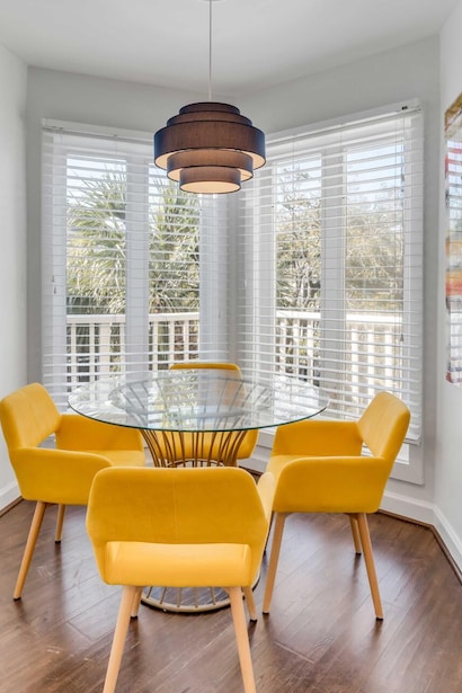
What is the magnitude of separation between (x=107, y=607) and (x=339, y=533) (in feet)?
4.15

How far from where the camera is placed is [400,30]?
111 inches

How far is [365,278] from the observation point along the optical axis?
3.26 metres

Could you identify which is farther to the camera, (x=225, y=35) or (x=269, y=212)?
(x=269, y=212)

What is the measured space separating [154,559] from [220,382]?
1.22 metres

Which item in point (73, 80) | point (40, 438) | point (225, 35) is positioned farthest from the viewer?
point (73, 80)

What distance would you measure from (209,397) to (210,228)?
5.80 ft

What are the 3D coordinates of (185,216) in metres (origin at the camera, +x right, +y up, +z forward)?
(-0.32, 0.91, 3.79)

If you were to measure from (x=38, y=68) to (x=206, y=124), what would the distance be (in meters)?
1.85

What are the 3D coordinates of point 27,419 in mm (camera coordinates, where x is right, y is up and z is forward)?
(-851, -299, 2349)

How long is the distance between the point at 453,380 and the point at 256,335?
58.8 inches

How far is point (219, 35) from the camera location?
288cm

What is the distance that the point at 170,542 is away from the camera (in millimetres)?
1585

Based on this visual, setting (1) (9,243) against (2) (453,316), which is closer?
(2) (453,316)

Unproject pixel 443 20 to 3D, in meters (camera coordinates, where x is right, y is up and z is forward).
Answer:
(1.09, 1.67, 2.72)

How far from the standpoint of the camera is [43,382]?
349 centimetres

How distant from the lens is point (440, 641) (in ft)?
6.95

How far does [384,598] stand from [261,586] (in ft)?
1.66

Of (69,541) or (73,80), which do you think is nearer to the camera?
(69,541)

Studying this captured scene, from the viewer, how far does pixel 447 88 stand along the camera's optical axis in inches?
108

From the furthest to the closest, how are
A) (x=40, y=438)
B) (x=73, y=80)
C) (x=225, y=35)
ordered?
(x=73, y=80)
(x=225, y=35)
(x=40, y=438)

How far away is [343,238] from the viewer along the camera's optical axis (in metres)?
3.33

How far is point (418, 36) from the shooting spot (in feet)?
9.48
